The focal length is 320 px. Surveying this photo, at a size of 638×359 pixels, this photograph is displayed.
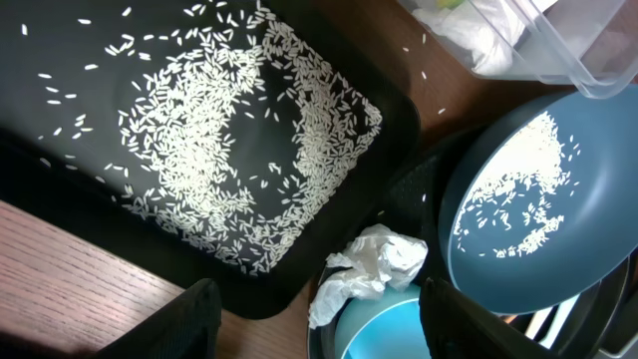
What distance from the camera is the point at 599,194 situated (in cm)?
29.7

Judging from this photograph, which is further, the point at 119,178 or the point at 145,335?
the point at 119,178

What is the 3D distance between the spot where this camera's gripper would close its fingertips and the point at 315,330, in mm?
192

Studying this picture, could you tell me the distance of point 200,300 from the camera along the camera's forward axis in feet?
0.27

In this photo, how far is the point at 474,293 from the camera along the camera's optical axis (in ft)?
0.93

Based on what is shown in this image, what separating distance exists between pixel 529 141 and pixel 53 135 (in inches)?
13.57

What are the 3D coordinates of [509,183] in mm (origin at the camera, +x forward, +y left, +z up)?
(278, -163, -2)

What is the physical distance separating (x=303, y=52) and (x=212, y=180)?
109mm

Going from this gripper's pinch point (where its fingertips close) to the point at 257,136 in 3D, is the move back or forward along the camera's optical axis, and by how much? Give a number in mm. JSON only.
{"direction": "forward", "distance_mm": 133}

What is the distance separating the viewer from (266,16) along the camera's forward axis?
20.9 centimetres

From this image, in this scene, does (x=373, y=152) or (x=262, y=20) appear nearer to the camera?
(x=262, y=20)

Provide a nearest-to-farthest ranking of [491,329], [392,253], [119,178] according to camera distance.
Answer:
1. [491,329]
2. [119,178]
3. [392,253]

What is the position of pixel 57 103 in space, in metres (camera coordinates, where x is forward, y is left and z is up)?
(0.193, 0.159, 0.047)

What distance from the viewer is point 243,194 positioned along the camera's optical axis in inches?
9.33

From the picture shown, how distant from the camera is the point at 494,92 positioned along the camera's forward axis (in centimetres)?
27.2

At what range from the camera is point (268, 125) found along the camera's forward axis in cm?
22.8

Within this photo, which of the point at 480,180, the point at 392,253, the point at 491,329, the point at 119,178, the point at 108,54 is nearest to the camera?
the point at 491,329

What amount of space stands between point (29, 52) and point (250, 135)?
0.13 m

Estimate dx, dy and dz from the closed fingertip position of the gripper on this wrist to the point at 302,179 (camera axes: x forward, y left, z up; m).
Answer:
(0.150, 0.013, 0.035)

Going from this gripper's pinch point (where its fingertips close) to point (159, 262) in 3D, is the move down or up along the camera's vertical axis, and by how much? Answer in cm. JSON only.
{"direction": "down", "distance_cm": 2.1}

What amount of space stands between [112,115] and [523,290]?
0.36 meters

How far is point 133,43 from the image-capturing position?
19.4 cm

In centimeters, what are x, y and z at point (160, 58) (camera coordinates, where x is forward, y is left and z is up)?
(20.0, 10.0, 7.6)

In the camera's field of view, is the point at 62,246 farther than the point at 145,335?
Yes

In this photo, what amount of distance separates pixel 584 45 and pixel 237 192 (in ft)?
0.82

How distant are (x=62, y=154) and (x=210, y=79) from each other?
0.340 ft

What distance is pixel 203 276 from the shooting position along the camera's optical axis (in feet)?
0.76
